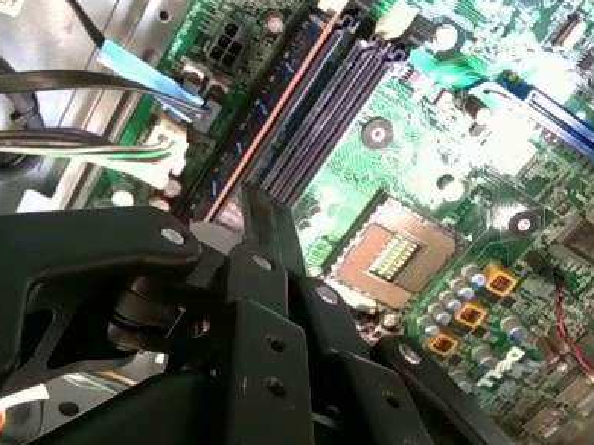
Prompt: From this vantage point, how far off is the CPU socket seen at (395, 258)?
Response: Around 0.253 metres

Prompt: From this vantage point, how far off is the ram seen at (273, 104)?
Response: Around 0.186 metres

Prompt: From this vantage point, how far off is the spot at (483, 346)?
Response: Around 0.283 metres

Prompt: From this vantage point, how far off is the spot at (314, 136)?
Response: Around 0.217 metres

